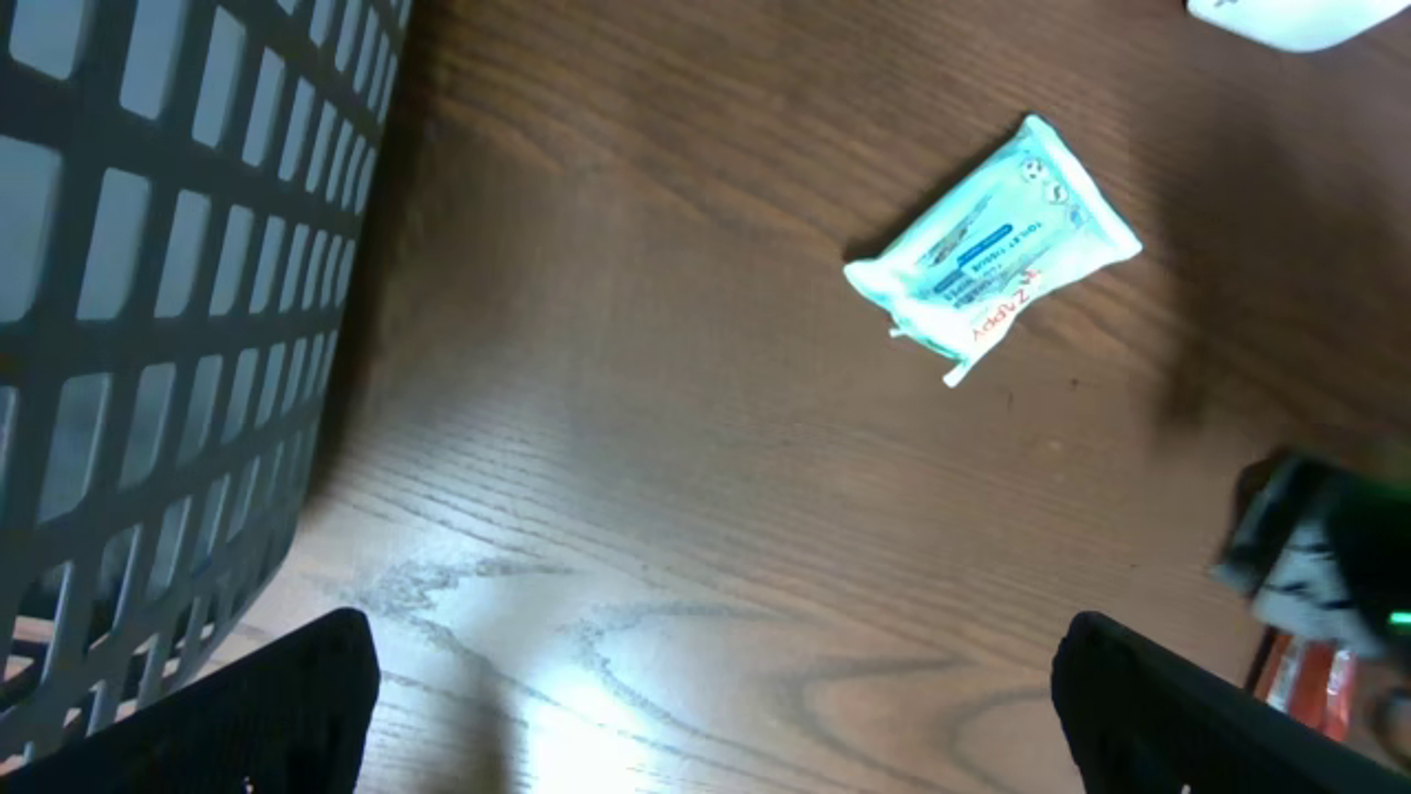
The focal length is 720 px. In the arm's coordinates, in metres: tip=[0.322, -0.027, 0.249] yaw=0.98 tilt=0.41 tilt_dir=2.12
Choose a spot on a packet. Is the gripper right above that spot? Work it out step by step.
Packet: pixel (1021, 230)
Going straight down, the gripper lands at: (613, 422)
Error right in the picture: about 0.192 m
Error up in the picture: about 0.095 m
Picture right, in the arm's axes = (cos(yaw), sin(yaw)) = (cos(0.98), sin(0.98)) = (0.557, 0.830)
Picture up, in the arm's axes = (-sin(yaw), cos(yaw)) = (-0.830, 0.557)
Move = error right * picture right + error up * picture up = 0.192 * (0.557, 0.830) + 0.095 * (-0.830, 0.557) = (0.028, 0.212) m
Target = tip + move = (0.322, -0.027) + (0.028, 0.212) = (0.350, 0.185) m
Length of the move = sqrt(0.028^2 + 0.212^2) = 0.214 m
Lined up (within 0.02 m)? 0.214 >= 0.02, so no
